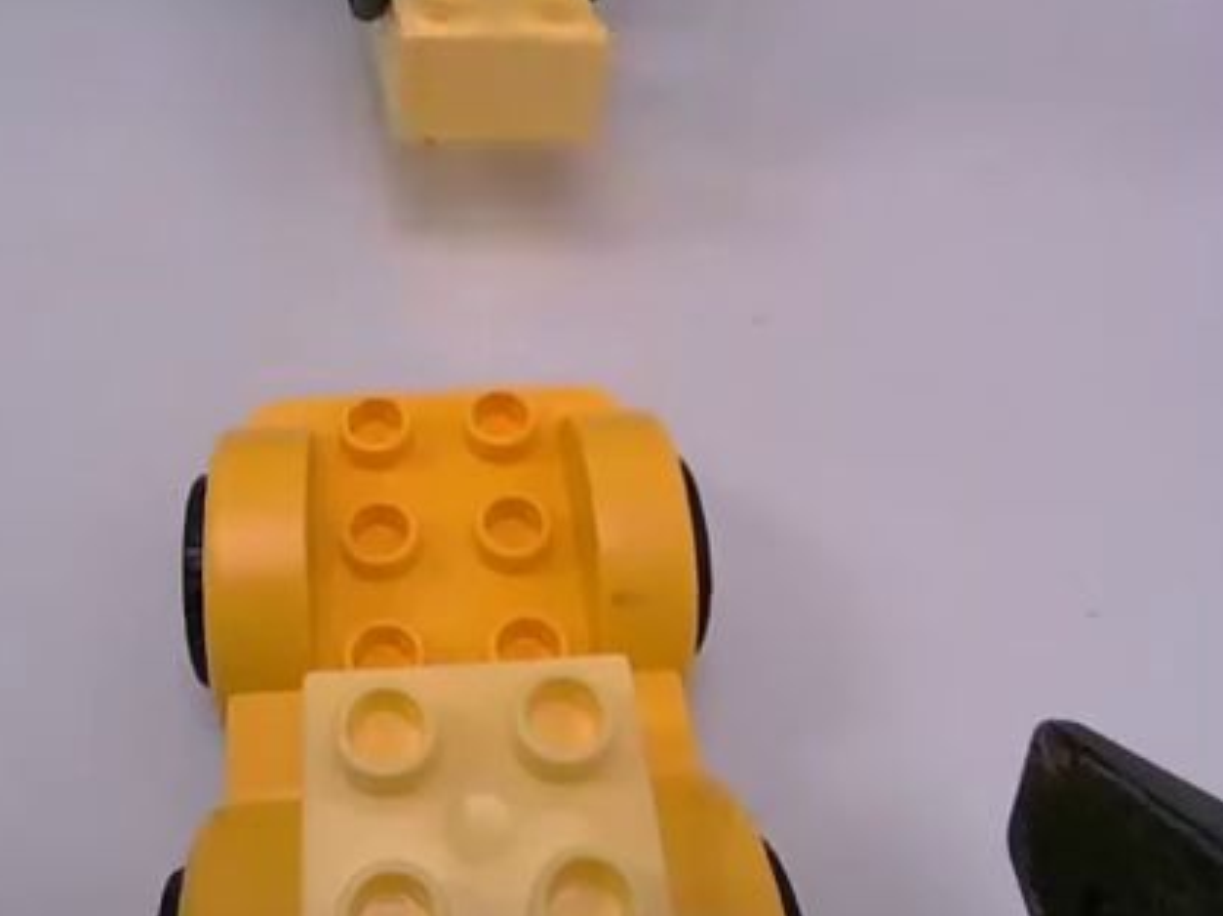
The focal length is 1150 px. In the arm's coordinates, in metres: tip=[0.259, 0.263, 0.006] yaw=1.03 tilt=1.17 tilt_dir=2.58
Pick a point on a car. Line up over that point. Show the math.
Car: at (449, 586)
Spot straight below the gripper: (456, 828)
Offset right in the image ≈ 0.001 m
Offset up in the image ≈ 0.034 m
Image right, in the arm's axes = (cos(yaw), sin(yaw)) = (cos(1.03), sin(1.03)) = (0.515, 0.857)
Image up, in the arm's axes = (-sin(yaw), cos(yaw)) = (-0.857, 0.515)
Move = offset right * image right + offset up * image up = 0.001 * (0.515, 0.857) + 0.034 * (-0.857, 0.515) = (-0.029, 0.018) m
Goal = tip + move = (0.259, 0.263) + (-0.029, 0.018) = (0.230, 0.281) m
Length of the move = sqrt((-0.029)^2 + 0.018^2) = 0.034 m
Lined up to begin with (within 0.02 m)? 0.034 >= 0.02, so no
